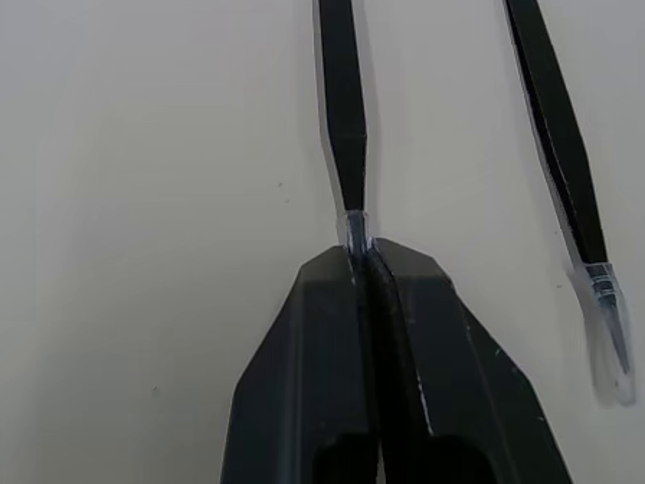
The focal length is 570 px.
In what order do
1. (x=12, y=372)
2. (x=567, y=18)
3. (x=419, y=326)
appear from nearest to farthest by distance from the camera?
1. (x=419, y=326)
2. (x=12, y=372)
3. (x=567, y=18)

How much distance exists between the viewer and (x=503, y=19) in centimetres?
13.9

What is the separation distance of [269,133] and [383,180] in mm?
26

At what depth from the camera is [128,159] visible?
0.112 meters

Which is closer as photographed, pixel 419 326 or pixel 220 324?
pixel 419 326

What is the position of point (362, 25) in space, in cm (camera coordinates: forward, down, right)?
(13.4, -5.2, 1.0)

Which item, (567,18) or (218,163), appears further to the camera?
(567,18)

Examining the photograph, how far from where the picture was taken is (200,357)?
0.304 feet

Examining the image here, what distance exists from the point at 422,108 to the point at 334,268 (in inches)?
2.03

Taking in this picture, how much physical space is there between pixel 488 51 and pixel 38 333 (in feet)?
0.368

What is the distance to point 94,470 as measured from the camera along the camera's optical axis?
84 mm

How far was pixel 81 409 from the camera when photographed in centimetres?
8.8

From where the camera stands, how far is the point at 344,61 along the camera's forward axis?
12.5 cm

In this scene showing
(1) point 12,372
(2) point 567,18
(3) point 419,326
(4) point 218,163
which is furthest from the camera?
(2) point 567,18

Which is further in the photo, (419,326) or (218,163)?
(218,163)

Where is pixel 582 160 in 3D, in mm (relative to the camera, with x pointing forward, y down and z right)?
(116, -17, 53)

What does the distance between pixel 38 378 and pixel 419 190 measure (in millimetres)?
74

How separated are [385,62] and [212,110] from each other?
0.041 meters

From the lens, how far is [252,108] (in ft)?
0.392

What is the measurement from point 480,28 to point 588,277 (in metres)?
0.068

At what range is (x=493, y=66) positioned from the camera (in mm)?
130

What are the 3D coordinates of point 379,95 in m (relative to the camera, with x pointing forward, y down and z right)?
(0.123, -0.032, 0.012)

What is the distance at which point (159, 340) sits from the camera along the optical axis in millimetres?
94
